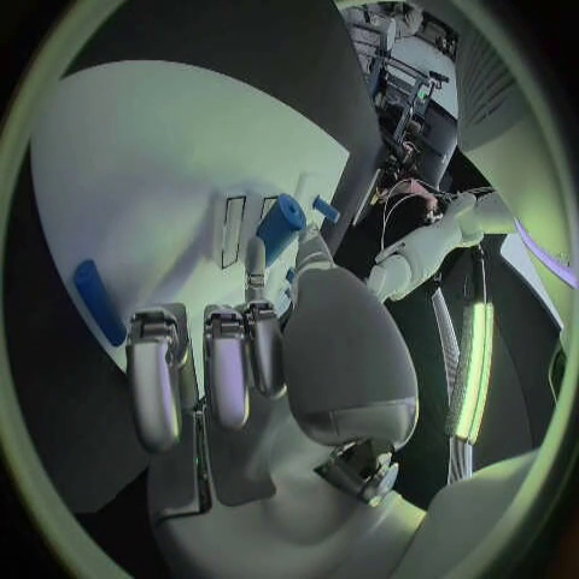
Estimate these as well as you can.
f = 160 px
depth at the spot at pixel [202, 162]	8.5 centimeters
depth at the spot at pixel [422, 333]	150.5 centimeters
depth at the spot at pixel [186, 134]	6.7 centimeters
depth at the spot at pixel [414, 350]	131.9 centimeters
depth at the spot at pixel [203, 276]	14.1 centimeters
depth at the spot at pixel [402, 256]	34.1 centimeters
